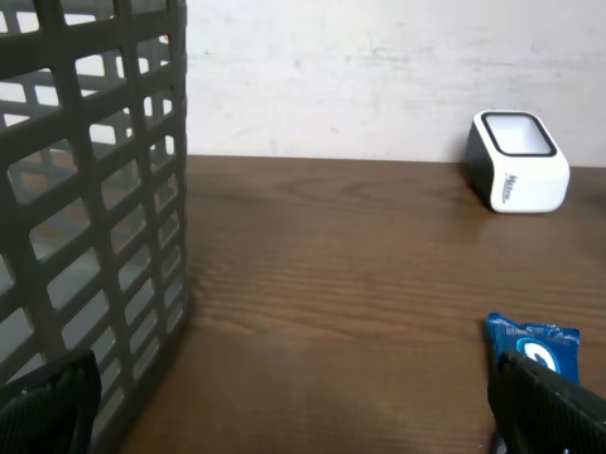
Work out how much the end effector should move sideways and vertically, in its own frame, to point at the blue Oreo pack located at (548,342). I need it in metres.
Right by 0.180m / down by 0.125m.
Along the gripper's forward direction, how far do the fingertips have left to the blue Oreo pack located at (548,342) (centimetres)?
14.9cm.
